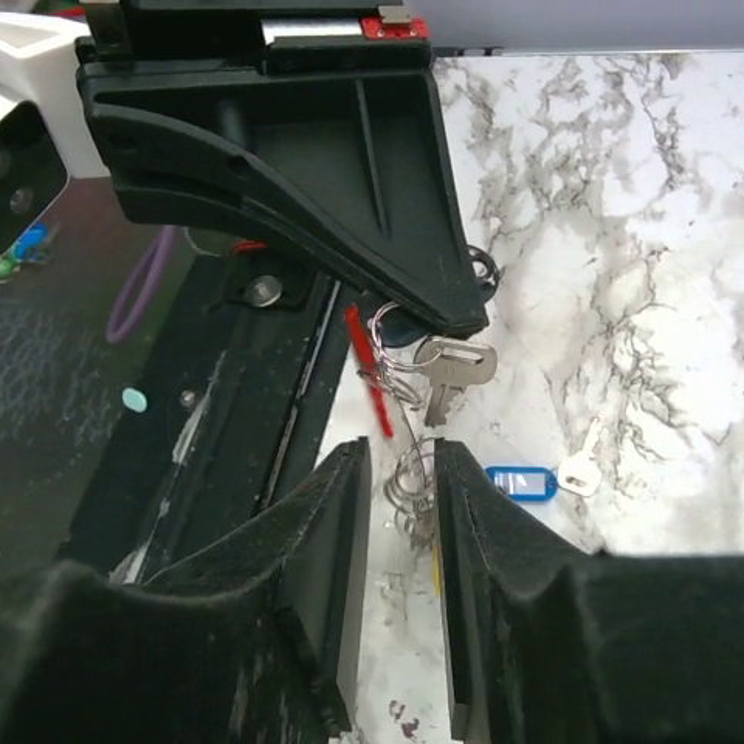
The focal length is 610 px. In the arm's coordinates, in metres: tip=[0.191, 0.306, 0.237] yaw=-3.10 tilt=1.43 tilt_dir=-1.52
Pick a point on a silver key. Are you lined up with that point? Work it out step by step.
Silver key: pixel (467, 363)
Going straight down, the gripper lands at: (462, 622)
Gap right in the image: about 0.017 m
Gap up in the image: about 0.037 m
Image right, in the arm's axes = (cos(yaw), sin(yaw)) = (cos(-3.10), sin(-3.10)) = (-0.999, -0.042)
Image up, in the arm's axes = (-sin(yaw), cos(yaw)) = (0.042, -0.999)
Move = gap right * image right + gap up * image up = 0.017 * (-0.999, -0.042) + 0.037 * (0.042, -0.999) = (-0.015, -0.038) m
Target = tip + move = (0.191, 0.306) + (-0.015, -0.038) = (0.176, 0.268) m
Length of the move = sqrt((-0.015)^2 + (-0.038)^2) = 0.041 m
Lined up (within 0.02 m)? 0.041 >= 0.02, so no
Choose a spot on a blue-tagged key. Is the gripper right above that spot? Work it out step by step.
Blue-tagged key: pixel (524, 484)
Going straight down, the gripper lands at: (462, 622)
Gap right in the image: about 0.041 m
Gap up in the image: about 0.078 m
Image right, in the arm's axes = (cos(yaw), sin(yaw)) = (cos(-3.10), sin(-3.10)) = (-0.999, -0.042)
Image up, in the arm's axes = (-sin(yaw), cos(yaw)) = (0.042, -0.999)
Move = gap right * image right + gap up * image up = 0.041 * (-0.999, -0.042) + 0.078 * (0.042, -0.999) = (-0.038, -0.080) m
Target = tip + move = (0.191, 0.306) + (-0.038, -0.080) = (0.153, 0.226) m
Length of the move = sqrt((-0.038)^2 + (-0.080)^2) = 0.089 m
Lined up (within 0.02 m)? 0.089 >= 0.02, so no
